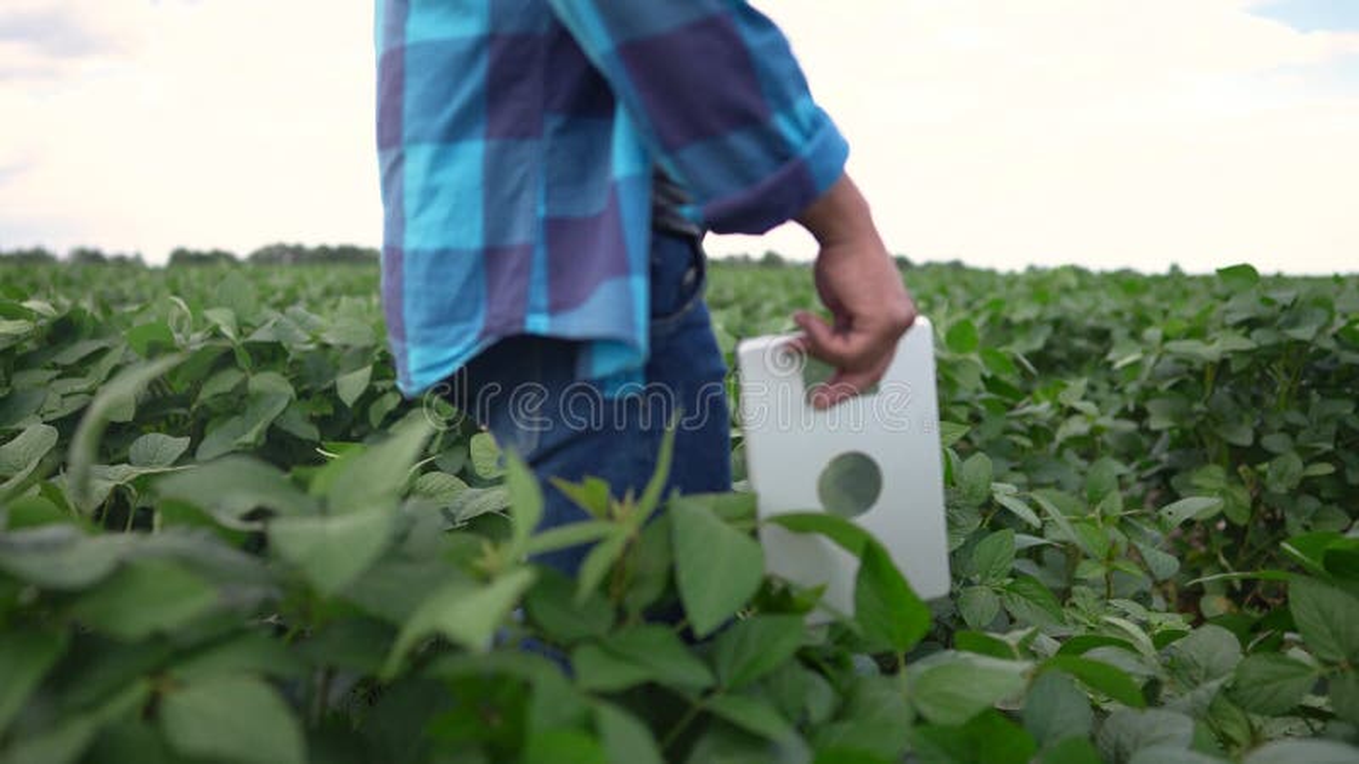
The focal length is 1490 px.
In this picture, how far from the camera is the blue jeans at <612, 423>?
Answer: About 1.24 m.
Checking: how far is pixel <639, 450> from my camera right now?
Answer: Approximately 1.25 m.
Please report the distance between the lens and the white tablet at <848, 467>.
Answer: About 1.29 m from the camera.
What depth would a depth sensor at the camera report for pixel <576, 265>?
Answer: I'd say 1.20 m.
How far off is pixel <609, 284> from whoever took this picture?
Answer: It's roughly 1.16 m from the lens.
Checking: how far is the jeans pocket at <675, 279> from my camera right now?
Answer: That's 1.25 m.
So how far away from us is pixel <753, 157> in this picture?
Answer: Estimated at 1.14 m.
